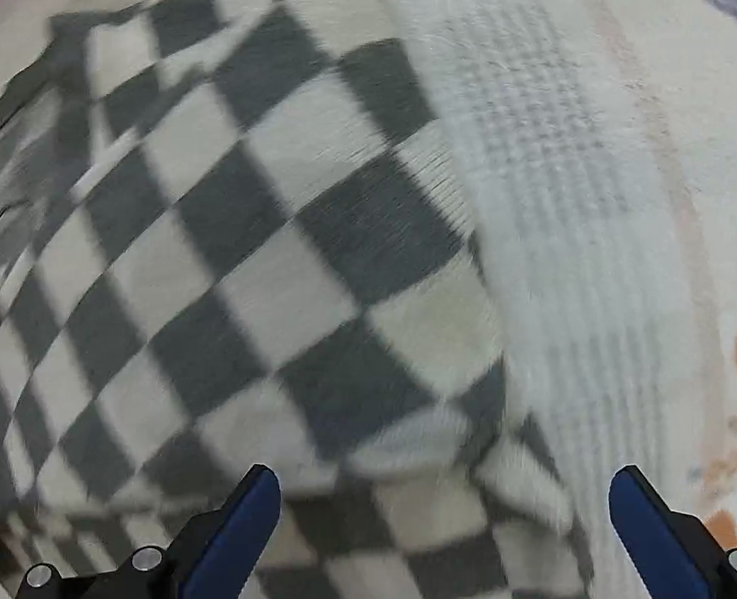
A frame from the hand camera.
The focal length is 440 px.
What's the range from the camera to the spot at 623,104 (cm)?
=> around 17.9 cm
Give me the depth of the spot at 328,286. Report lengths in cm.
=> around 20.0 cm
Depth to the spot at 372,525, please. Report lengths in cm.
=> around 21.2 cm
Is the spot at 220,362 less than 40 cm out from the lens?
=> yes
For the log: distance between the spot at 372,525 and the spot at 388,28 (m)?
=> around 0.262 m
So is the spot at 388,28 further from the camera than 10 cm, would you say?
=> yes
